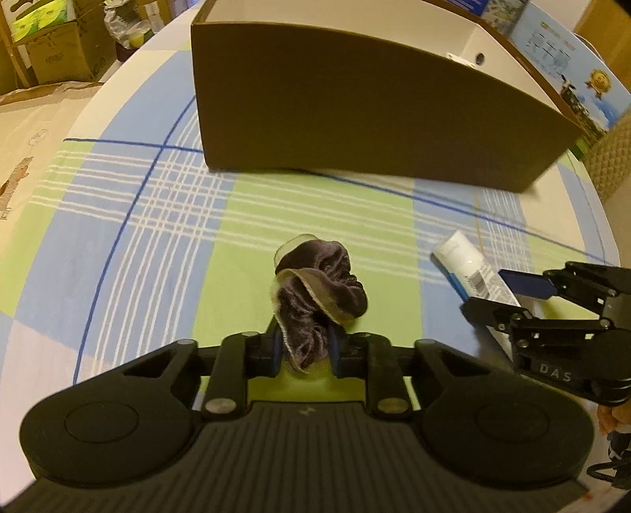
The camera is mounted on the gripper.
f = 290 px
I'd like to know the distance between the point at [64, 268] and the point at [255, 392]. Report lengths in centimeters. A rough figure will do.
Roughly 16 centimetres.
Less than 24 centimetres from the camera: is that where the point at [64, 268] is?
Yes.
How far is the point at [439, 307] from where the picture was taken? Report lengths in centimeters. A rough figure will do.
Roughly 20 centimetres.
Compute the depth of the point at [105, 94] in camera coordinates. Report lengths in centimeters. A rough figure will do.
Roughly 23 centimetres.
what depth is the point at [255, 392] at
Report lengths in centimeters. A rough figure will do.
Roughly 15 centimetres.
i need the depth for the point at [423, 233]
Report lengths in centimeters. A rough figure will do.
Roughly 22 centimetres.
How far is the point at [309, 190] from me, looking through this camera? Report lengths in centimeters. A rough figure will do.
Roughly 22 centimetres.
